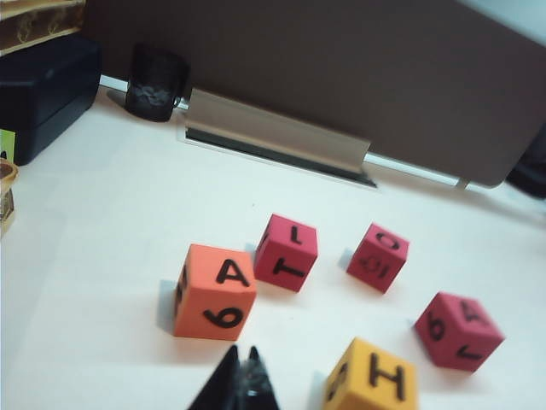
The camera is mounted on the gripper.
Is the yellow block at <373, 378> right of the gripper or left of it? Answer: right
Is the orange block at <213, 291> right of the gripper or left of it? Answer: left
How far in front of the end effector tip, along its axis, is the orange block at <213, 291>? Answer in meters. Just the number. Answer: 0.149
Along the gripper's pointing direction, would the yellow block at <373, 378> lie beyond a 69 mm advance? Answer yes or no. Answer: yes
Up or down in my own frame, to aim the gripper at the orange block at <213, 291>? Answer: down
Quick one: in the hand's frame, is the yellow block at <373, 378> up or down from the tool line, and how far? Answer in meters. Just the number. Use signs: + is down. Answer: 0.148
